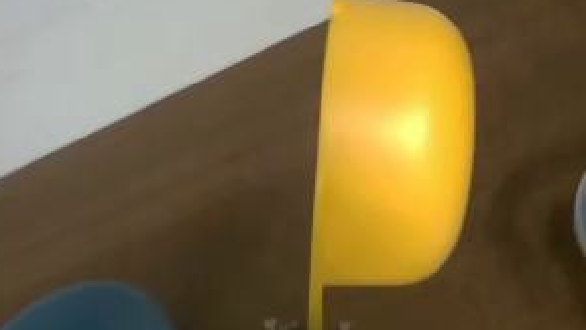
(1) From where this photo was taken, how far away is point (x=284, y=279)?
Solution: 17.6 inches
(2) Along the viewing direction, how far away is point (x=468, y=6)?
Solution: 20.3 inches
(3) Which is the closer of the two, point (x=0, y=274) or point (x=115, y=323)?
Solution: Point (x=115, y=323)
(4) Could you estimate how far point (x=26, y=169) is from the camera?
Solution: 25.7 inches
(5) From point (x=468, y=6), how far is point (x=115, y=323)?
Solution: 14.2 inches
